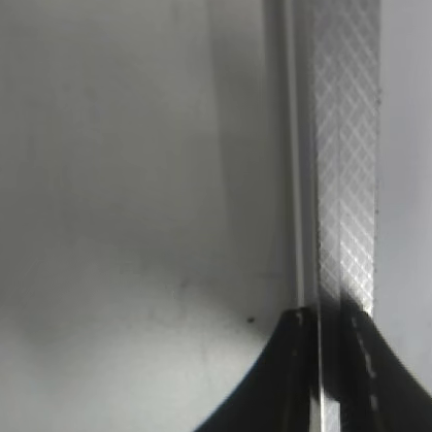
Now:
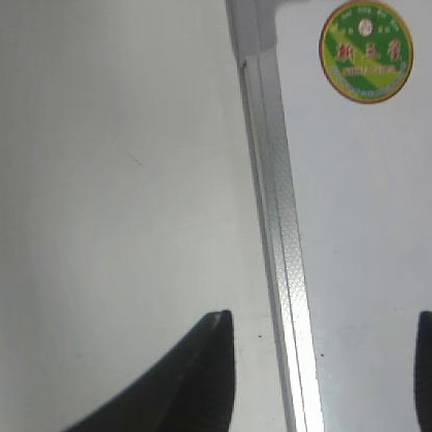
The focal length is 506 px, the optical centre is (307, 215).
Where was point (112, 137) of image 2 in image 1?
out of view
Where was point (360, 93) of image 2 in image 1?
out of view
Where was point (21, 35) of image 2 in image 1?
out of view
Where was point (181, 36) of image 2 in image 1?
out of view
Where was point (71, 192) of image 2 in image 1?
out of view
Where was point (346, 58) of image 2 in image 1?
out of view
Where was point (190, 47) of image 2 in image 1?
out of view
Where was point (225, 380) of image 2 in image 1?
on the gripper
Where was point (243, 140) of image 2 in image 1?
out of view
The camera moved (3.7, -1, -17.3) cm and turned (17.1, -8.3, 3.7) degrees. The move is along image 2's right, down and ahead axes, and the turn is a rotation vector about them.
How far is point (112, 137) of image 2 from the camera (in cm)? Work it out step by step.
Match in image 1: out of view, so can't triangulate
Depth by eye ≈ 26.0 cm
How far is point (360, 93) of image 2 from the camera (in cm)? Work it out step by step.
Match in image 1: out of view, so can't triangulate
Depth by eye ≈ 28.9 cm
